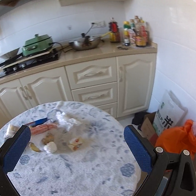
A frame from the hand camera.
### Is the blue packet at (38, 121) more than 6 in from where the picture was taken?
Yep.

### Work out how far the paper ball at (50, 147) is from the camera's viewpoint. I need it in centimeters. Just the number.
28.7

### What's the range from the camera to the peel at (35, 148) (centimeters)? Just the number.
29.1

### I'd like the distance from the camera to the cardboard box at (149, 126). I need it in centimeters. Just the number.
96.4

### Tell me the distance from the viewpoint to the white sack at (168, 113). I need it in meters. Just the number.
0.736

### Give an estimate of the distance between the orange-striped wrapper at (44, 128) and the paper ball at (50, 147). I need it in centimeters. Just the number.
6.5

